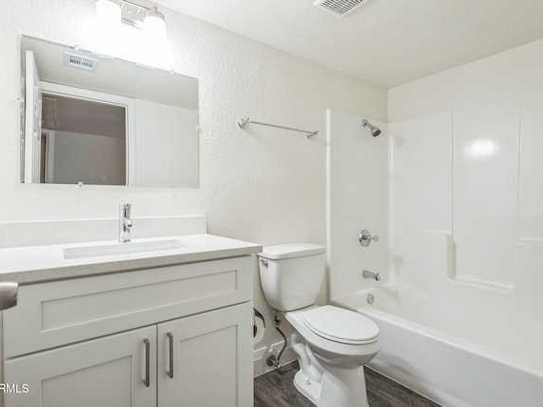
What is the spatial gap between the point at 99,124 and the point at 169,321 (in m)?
0.95

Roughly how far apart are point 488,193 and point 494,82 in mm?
760

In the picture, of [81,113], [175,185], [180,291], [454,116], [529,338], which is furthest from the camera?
[454,116]

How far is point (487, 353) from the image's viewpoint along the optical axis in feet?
4.78

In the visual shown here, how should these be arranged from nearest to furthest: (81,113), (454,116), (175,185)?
1. (81,113)
2. (175,185)
3. (454,116)

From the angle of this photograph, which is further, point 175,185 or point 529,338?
point 529,338

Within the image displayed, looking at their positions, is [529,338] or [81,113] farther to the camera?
[529,338]

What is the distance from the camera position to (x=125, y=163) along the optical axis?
1.43 metres

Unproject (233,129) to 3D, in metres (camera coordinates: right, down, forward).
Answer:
(-0.23, -0.44, 1.77)

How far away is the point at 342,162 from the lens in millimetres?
2289

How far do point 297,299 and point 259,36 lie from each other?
1.61 m

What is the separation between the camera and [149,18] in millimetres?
1421

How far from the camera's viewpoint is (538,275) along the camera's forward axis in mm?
1858

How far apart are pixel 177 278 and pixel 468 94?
2.36 m

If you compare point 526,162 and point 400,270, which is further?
point 400,270

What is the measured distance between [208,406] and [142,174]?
1055 mm

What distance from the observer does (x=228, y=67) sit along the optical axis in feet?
5.77

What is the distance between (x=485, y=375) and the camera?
144cm

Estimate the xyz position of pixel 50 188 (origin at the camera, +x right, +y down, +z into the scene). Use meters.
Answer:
(-0.94, -0.06, 1.26)

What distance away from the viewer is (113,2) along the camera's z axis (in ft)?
4.38

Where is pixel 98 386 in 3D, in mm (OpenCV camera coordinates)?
(-529, 561, 907)

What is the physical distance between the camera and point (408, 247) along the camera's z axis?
98.6 inches

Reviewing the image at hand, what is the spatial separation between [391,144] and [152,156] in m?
2.04
